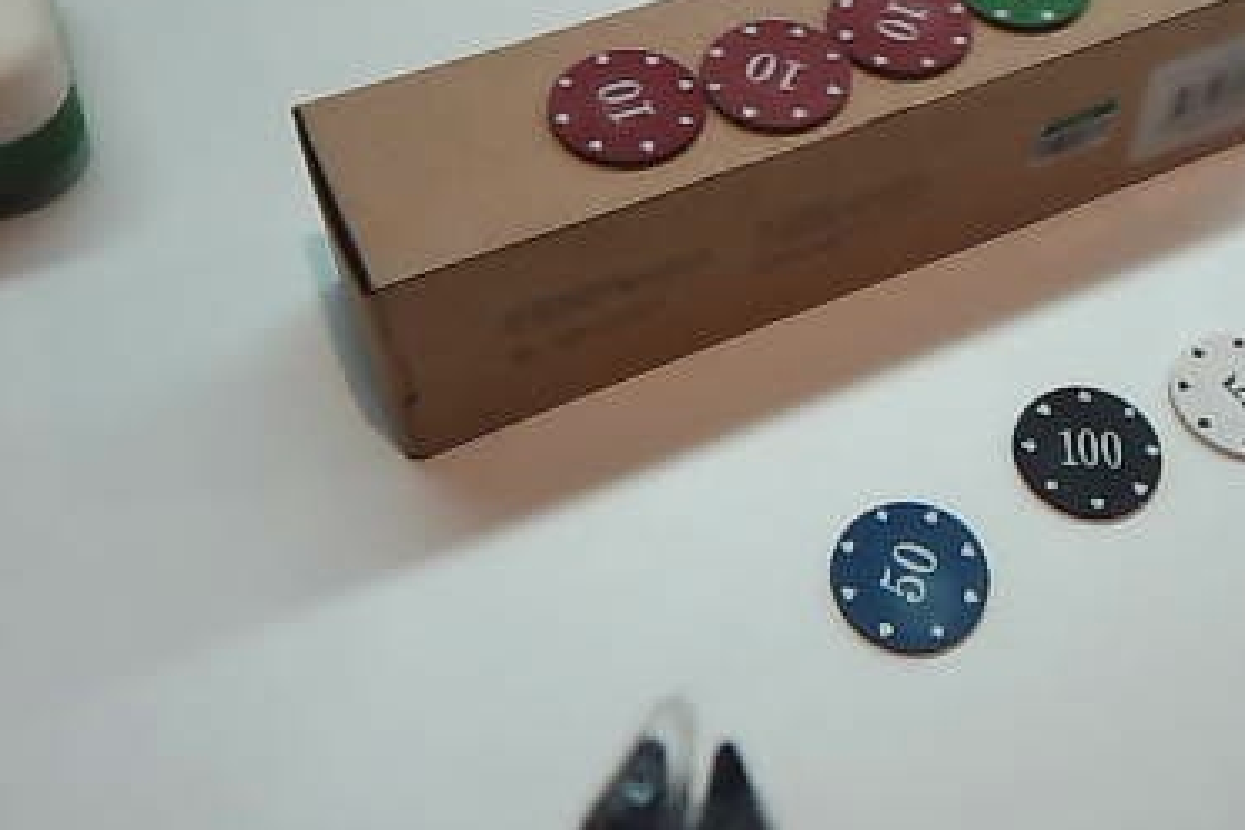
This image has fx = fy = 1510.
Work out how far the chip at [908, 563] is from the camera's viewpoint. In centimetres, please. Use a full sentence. The distance from the camera to the chip at [908, 563] is 37.6 centimetres.
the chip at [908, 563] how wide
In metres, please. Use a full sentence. For the chip at [908, 563], the width is 0.039 metres.
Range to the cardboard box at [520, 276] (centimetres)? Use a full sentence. From the lens, the cardboard box at [520, 276] is about 35.6 centimetres away.
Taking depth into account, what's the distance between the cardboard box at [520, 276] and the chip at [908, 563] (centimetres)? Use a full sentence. The distance separating the cardboard box at [520, 276] and the chip at [908, 563] is roughly 11.9 centimetres.
